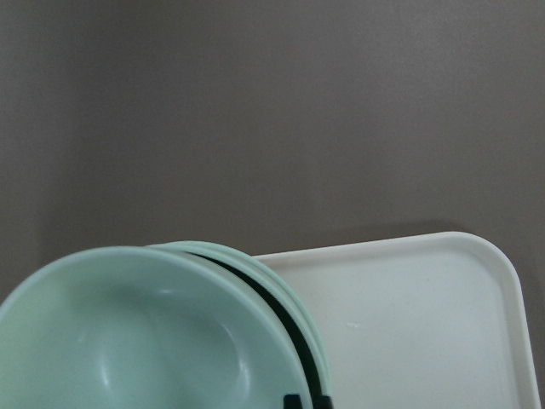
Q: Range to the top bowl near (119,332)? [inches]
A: Approx. 8.0 inches.
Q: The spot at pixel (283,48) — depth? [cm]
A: Approx. 25.1 centimeters.
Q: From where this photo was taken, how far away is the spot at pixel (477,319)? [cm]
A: Approx. 22.3 centimeters.
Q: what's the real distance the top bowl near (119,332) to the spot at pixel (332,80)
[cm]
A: Approx. 18.9 centimeters.
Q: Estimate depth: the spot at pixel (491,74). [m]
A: Approx. 0.231 meters.
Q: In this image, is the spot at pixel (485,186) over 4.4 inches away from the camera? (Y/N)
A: Y.
